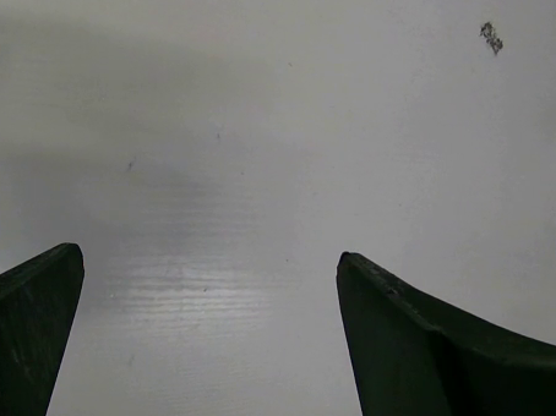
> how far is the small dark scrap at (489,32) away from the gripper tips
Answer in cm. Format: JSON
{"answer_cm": 30.4}
